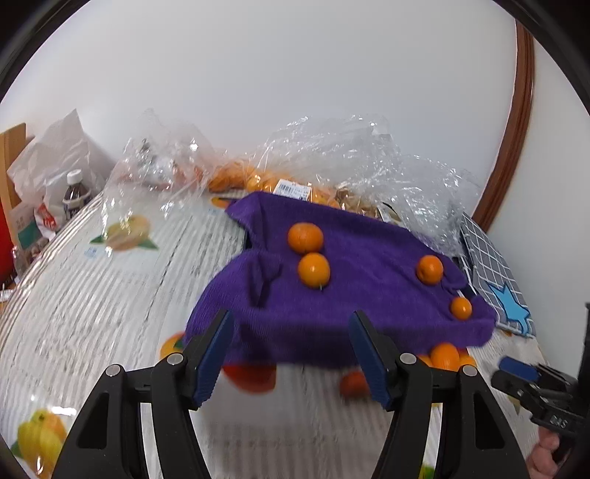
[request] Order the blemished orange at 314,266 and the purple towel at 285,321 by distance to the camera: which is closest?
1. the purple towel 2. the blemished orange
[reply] 1
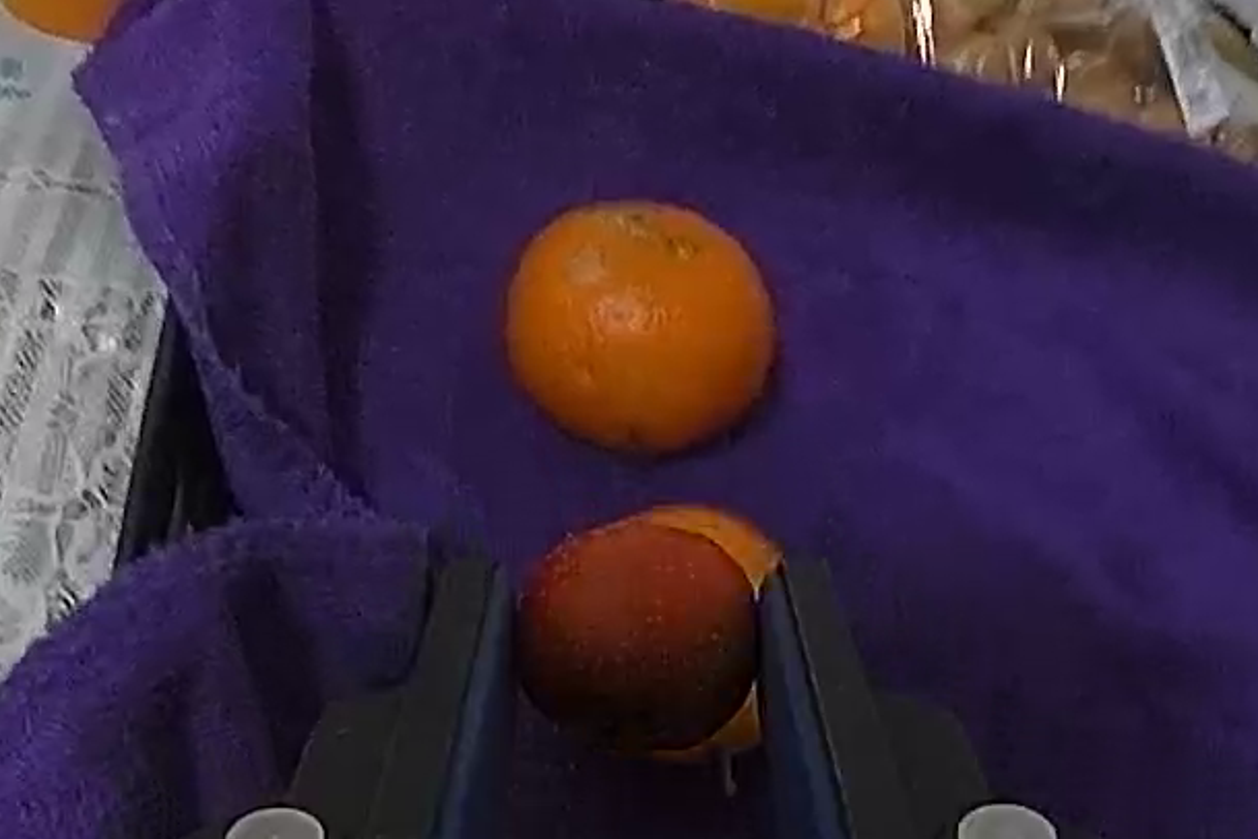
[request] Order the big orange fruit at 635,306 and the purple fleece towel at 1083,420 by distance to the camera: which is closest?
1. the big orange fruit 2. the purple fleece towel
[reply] 1
